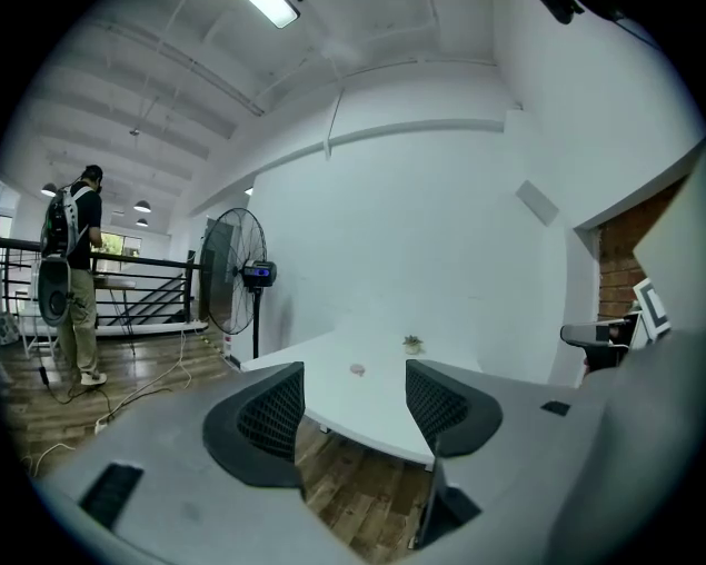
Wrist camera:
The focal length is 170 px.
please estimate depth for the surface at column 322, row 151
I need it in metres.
1.144 metres
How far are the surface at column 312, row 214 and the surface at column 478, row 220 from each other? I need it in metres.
1.021 metres
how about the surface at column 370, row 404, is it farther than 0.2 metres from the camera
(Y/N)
Y
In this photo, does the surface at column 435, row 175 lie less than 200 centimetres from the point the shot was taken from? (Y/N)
Y
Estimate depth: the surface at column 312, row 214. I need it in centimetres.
112.3 centimetres
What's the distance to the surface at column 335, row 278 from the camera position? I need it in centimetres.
101.1 centimetres
